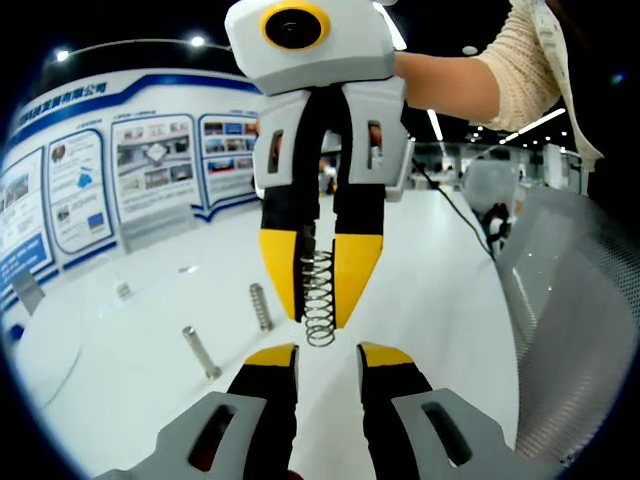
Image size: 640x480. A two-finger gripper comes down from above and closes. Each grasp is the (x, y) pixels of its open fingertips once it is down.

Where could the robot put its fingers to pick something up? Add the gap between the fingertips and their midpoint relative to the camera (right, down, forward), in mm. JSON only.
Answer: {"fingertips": [[241, 308], [282, 311]], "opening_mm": 51, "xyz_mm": [-68, 70, 216]}

